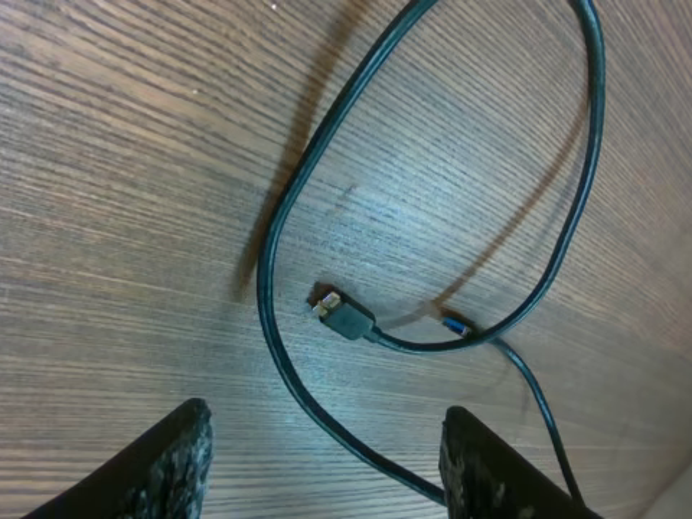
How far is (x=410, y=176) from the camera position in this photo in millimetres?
187

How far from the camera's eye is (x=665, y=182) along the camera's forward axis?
0.284 m

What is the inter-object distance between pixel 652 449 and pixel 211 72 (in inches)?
26.59

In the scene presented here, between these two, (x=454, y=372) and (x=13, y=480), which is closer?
(x=13, y=480)

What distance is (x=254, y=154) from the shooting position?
0.496 ft

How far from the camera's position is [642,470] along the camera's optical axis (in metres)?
0.612

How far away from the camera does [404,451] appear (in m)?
0.292

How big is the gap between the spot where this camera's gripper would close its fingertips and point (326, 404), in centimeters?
14.1

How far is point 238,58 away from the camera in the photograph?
0.135 m

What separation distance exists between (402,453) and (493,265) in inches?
5.27

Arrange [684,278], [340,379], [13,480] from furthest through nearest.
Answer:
[684,278], [340,379], [13,480]

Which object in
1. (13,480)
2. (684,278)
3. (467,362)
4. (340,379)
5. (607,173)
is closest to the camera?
(13,480)

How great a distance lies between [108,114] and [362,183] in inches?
3.48

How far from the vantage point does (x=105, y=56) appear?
0.389ft

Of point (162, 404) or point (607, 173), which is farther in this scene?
point (607, 173)

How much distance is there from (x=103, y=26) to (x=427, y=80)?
105 millimetres

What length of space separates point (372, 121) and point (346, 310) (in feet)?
0.252

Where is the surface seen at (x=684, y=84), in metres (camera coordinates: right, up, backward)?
(0.175, 0.091, -0.245)

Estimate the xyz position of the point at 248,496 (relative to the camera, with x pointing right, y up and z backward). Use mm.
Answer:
(-50, -123, -239)

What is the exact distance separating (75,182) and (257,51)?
0.064 m

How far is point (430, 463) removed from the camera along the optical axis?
315mm

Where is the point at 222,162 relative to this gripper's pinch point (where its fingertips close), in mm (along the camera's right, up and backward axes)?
(-35, 65, -52)

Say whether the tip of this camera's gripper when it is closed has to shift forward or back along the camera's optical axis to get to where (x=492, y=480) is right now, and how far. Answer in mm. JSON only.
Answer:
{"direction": "back", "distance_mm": 28}

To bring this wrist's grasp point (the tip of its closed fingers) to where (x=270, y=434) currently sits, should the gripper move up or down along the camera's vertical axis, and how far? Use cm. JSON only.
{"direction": "down", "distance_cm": 5.0}

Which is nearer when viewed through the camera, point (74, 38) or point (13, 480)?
point (74, 38)

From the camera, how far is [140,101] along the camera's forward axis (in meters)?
0.127

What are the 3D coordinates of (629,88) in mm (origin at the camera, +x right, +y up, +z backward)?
(135, 82, -225)
